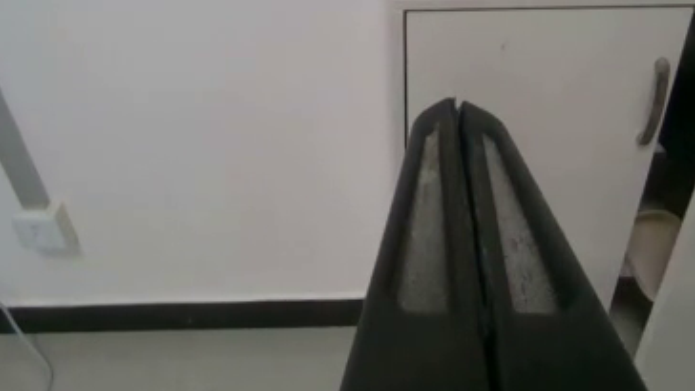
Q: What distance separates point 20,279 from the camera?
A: roughly 1.025 metres
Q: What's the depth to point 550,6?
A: roughly 0.428 metres
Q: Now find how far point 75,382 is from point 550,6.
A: roughly 0.923 metres
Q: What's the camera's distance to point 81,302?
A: roughly 1.054 metres
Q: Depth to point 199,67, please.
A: roughly 0.765 metres
